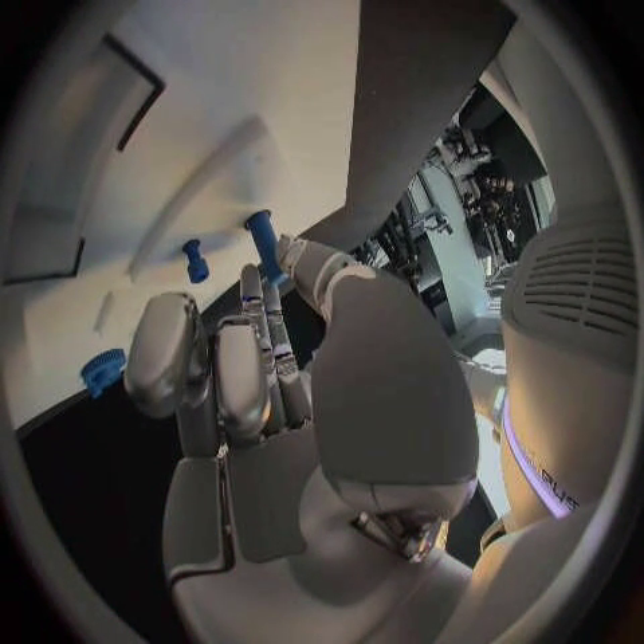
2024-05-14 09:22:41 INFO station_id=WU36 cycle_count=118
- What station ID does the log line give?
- The station ID in the log is WU36.
- From where this photo was taken, how far away is the spot at pixel [307, 227]? Give it in inches.
- I'd say 8.6 inches.
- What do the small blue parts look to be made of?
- They look like they're made of plastic.
- How much distance separates the camera from the blue peg at [264, 242]? Give it in inches.
- Its depth is about 4.6 inches.
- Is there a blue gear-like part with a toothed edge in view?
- Yes, there's a blue toothed part near the left edge of the table.
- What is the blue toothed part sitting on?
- It's on the white table, right by its edge.
